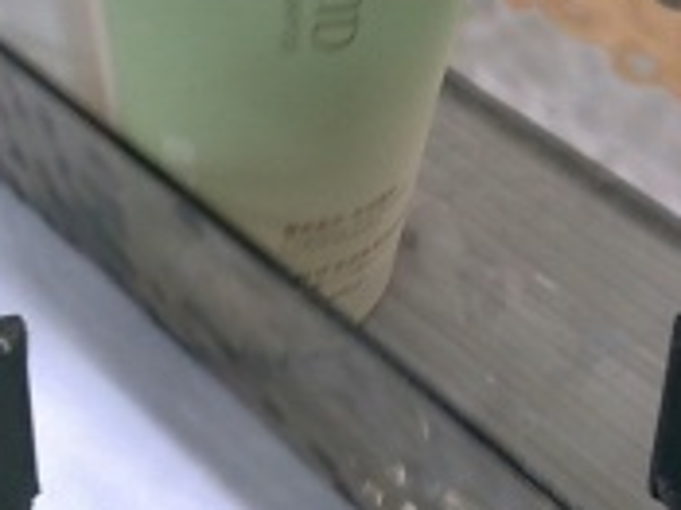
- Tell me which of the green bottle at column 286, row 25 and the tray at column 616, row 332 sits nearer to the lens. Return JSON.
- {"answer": "green bottle"}
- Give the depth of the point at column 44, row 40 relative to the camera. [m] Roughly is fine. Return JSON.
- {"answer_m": 0.19}
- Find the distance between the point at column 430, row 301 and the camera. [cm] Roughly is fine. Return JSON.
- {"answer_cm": 26}
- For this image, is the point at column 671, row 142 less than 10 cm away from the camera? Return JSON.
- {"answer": false}
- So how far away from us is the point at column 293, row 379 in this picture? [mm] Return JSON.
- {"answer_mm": 192}
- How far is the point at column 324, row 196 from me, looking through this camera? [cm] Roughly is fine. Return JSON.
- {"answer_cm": 18}
